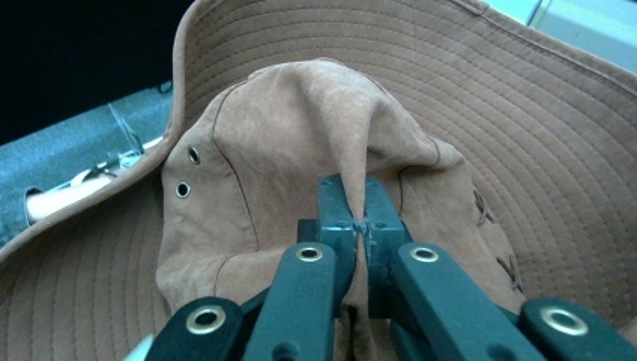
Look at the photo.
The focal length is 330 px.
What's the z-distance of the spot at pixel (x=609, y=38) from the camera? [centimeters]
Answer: 112.5
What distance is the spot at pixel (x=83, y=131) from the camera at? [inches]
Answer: 57.4
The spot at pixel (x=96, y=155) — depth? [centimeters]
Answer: 139.0
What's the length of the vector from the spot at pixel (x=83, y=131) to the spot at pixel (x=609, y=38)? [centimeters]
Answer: 211.1
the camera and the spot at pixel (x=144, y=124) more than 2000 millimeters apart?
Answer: No.
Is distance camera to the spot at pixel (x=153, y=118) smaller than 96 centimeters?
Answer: No.
